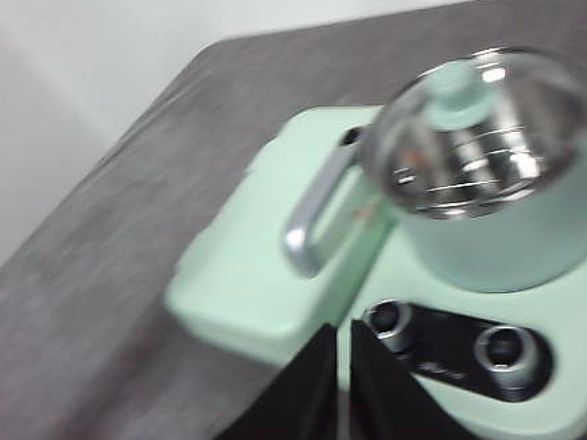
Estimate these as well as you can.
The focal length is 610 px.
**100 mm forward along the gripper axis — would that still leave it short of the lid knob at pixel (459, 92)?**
Yes

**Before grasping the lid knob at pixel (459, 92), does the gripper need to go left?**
No

